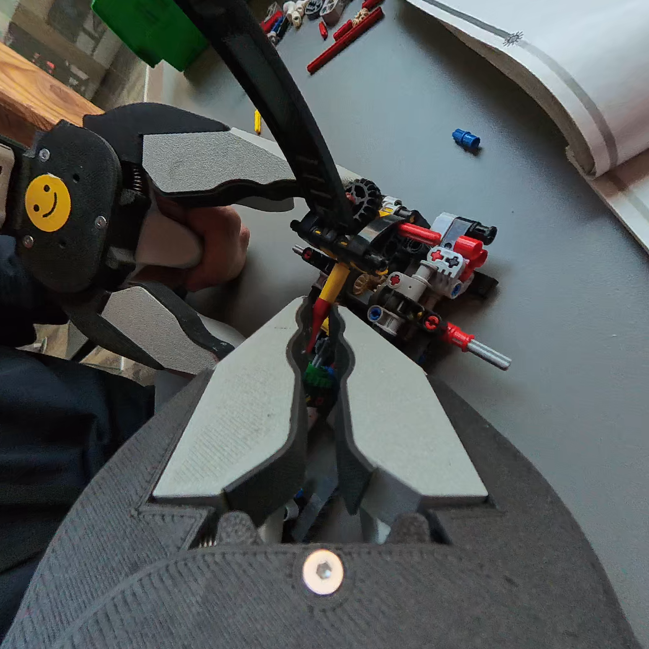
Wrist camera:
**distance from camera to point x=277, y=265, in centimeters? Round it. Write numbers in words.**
twenty-three centimetres

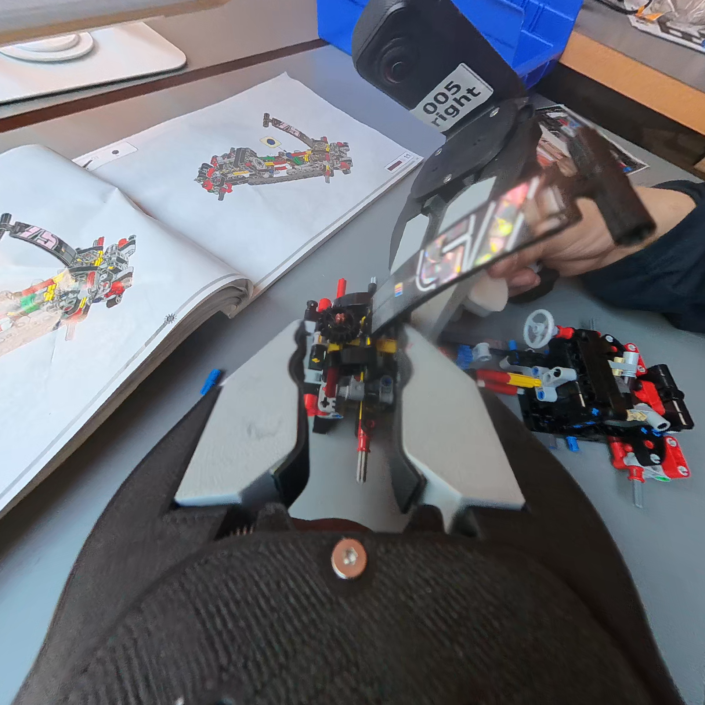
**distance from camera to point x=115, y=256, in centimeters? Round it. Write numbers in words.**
eighteen centimetres

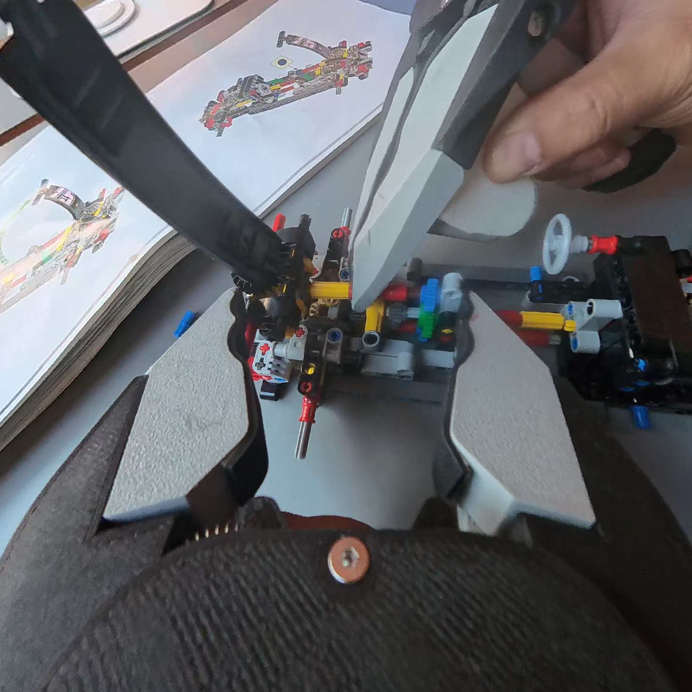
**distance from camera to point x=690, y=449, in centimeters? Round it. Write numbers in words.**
fourteen centimetres

